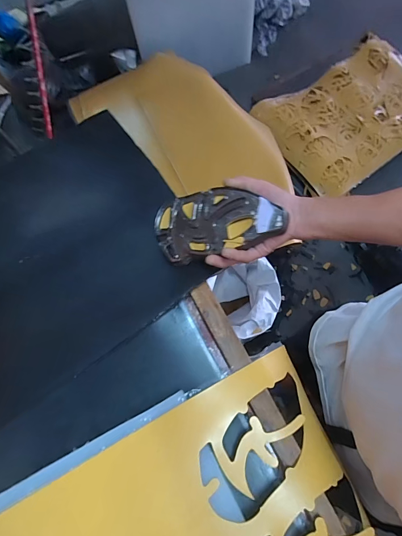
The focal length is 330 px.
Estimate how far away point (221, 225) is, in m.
0.49
